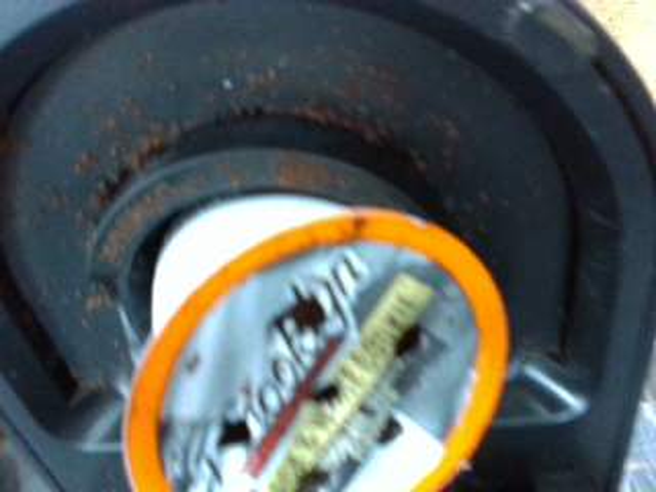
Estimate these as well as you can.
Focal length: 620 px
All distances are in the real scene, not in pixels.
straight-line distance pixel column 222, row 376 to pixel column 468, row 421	0.036 metres
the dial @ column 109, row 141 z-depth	Can't see any dial
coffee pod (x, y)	column 329, row 370
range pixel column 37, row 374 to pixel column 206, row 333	0.062 metres
